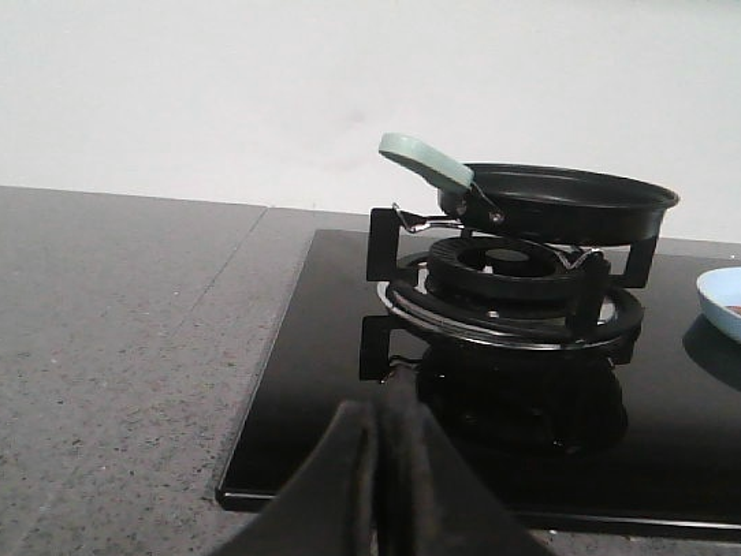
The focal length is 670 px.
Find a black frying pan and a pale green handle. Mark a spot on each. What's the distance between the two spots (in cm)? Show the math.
Black frying pan: pixel (536, 204), depth ≈ 38.0 cm
Pale green handle: pixel (439, 170), depth ≈ 35.5 cm
Difference in the image plane ≈ 5.9 cm
Depth difference = 38.0 − 35.5 = 2.5 cm
Distance = √(difference in the image plane² + depth difference²) = √(5.9² + 2.5²) = 6.4 cm
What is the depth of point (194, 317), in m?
0.423
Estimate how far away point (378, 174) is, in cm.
71.8
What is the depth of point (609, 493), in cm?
27.2
